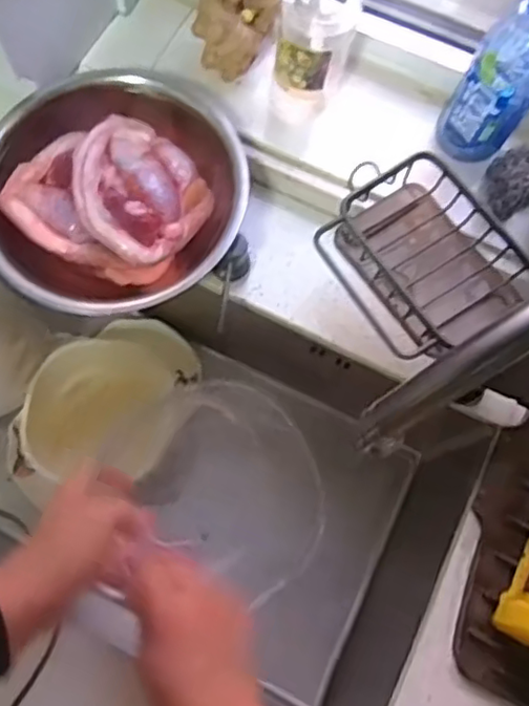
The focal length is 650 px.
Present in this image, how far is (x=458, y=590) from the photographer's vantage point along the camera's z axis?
2.052 feet

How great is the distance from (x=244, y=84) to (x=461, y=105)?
0.23 meters

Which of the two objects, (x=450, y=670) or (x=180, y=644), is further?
(x=450, y=670)

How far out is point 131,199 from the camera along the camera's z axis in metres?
0.60

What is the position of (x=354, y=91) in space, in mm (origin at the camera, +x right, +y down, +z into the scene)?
(98, -290, 709)

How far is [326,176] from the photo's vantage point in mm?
723

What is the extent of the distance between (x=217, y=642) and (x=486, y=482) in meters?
0.31

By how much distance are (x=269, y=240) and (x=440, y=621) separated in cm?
40.0

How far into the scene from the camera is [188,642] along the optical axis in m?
0.48

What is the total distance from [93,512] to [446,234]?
0.40m

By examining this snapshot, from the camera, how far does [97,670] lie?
24.94 inches

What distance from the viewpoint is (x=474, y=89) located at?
60.0 centimetres

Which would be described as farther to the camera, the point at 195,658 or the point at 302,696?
the point at 302,696

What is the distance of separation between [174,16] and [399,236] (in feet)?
1.27

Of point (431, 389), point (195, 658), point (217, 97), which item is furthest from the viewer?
point (217, 97)

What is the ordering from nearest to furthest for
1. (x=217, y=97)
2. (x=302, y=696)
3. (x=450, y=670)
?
(x=450, y=670) < (x=217, y=97) < (x=302, y=696)

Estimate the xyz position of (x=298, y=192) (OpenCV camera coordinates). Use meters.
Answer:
(0.035, -0.175, 0.694)

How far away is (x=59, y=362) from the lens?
800 mm

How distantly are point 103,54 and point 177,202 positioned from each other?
0.806 ft

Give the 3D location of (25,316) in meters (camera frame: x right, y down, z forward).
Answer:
(-0.272, -0.043, 0.712)

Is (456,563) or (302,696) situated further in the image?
(302,696)

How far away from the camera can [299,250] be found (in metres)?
0.70

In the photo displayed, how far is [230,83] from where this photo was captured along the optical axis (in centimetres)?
69.5
